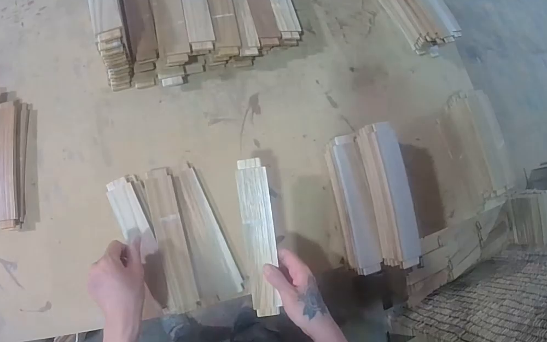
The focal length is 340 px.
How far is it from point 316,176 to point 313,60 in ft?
0.798

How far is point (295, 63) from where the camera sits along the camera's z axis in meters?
0.660

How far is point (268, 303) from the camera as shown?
487 mm

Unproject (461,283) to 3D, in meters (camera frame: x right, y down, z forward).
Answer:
(0.948, 0.500, 1.404)

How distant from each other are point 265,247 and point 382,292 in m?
1.115

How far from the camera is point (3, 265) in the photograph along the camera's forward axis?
442 mm

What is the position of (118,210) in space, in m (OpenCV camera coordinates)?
(-0.253, 0.061, 0.506)

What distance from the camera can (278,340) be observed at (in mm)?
759

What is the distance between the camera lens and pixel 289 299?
447 millimetres

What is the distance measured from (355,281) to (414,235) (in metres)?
0.967

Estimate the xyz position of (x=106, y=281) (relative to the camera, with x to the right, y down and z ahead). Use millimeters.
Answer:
(-217, 143, 385)

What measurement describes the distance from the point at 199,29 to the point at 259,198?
312mm

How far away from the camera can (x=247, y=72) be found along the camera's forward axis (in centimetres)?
63.1

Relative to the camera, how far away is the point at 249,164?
0.505 m

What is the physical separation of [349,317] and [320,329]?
1092 mm

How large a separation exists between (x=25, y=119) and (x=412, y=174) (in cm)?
79.8

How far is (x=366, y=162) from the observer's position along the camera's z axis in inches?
22.65

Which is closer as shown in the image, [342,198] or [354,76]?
[342,198]

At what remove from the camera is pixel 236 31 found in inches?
22.77
